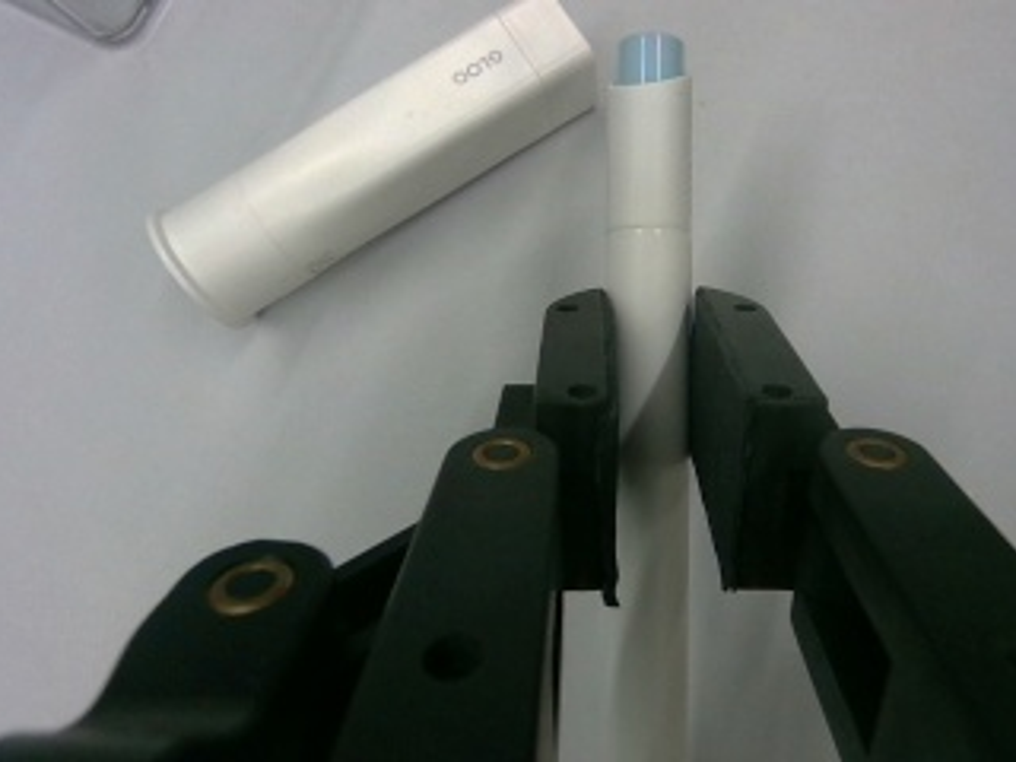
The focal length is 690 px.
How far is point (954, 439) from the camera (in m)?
0.136
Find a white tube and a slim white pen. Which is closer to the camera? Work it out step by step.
White tube: at (496, 87), depth ~ 13.2 cm
Slim white pen: at (652, 90), depth ~ 9.2 cm
Comparison: 9.2 < 13.2
Closer to the camera: slim white pen
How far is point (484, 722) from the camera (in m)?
0.046
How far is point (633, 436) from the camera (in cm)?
10.3
